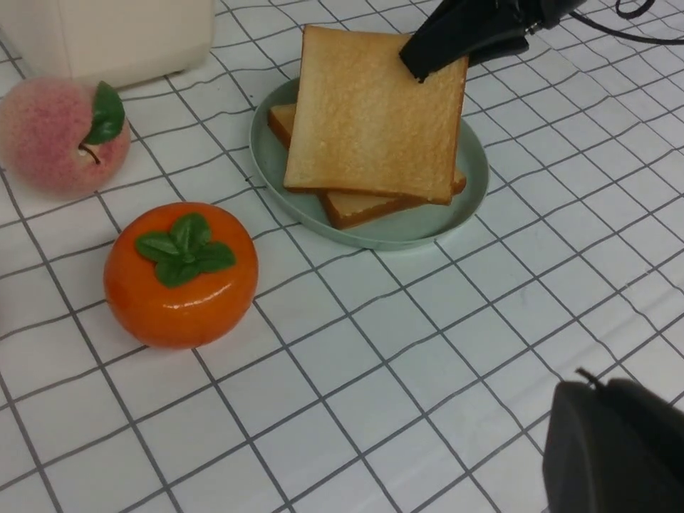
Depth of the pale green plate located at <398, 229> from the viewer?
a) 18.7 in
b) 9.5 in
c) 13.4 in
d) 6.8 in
a) 18.7 in
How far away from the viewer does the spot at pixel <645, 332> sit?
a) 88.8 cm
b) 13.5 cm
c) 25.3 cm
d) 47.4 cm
d) 47.4 cm
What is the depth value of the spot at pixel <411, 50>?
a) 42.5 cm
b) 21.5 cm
a) 42.5 cm
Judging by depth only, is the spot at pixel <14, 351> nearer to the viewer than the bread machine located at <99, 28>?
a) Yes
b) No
a) Yes
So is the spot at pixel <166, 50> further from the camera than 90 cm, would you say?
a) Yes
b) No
b) No
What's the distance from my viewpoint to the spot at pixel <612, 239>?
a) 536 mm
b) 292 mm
a) 536 mm
